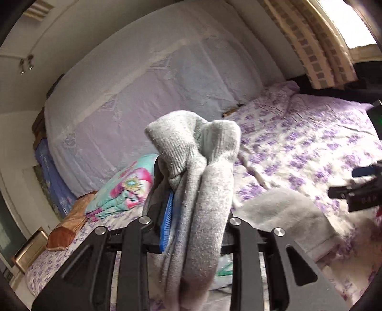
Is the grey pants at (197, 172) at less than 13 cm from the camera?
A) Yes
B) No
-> A
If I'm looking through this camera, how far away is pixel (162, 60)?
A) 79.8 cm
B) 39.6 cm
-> A
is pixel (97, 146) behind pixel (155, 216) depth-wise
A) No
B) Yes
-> B
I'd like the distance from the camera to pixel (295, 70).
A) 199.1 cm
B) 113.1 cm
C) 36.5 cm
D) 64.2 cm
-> D
